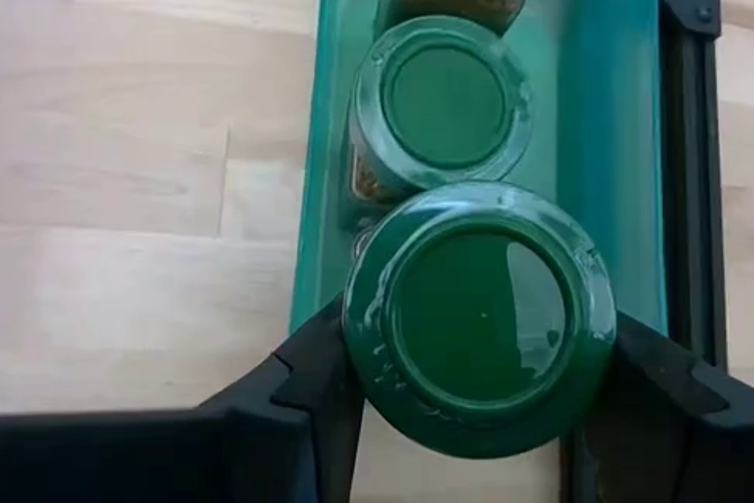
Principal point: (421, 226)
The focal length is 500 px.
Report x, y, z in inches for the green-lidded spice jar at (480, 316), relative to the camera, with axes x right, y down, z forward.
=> (0.4, 0.5, 3.1)
